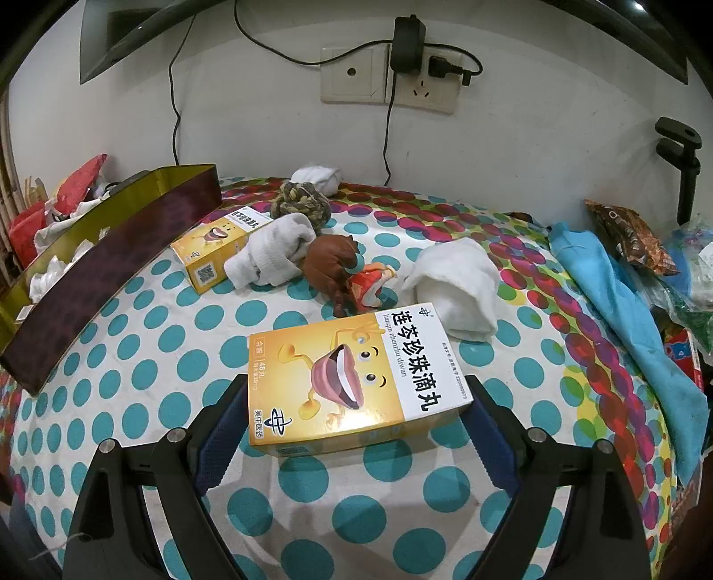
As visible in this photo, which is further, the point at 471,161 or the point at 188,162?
the point at 188,162

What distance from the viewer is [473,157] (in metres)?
0.293

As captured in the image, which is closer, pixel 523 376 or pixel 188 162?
pixel 523 376

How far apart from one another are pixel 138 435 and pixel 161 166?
0.544 m

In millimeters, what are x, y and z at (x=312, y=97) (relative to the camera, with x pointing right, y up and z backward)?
(-58, 274, -288)

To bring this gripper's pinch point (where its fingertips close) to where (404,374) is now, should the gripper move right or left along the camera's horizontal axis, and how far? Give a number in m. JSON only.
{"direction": "right", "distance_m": 0.018}

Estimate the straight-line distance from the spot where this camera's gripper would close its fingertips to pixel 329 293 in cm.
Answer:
7.0

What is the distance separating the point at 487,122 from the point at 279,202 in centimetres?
26.7

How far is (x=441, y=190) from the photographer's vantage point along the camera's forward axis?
337mm

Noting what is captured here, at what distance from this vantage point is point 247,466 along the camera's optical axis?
113 mm

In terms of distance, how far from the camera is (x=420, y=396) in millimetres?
96

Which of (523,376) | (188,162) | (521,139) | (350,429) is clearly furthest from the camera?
(188,162)

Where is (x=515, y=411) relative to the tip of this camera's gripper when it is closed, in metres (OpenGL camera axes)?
(0.095, -0.028, -0.006)

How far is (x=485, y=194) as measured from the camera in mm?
321

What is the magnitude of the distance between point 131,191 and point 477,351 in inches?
18.66

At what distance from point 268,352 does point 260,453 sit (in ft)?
0.188

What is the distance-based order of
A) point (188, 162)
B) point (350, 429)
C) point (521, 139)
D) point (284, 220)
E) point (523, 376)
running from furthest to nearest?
point (188, 162), point (521, 139), point (284, 220), point (523, 376), point (350, 429)

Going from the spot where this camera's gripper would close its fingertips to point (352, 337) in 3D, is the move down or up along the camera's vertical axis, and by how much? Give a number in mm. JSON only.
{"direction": "up", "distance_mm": 22}

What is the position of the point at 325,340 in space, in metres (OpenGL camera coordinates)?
(-0.013, -0.015, -0.114)

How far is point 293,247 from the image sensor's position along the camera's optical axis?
0.190 metres

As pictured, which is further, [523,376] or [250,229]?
[250,229]

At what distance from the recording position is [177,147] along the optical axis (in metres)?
0.379

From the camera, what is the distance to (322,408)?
95 millimetres

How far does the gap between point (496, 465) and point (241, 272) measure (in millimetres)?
190

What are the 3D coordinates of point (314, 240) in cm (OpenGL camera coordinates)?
(-2.9, 4.4, -18.7)

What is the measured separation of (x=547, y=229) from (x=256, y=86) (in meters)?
0.462

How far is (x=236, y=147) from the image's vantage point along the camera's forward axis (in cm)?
36.2
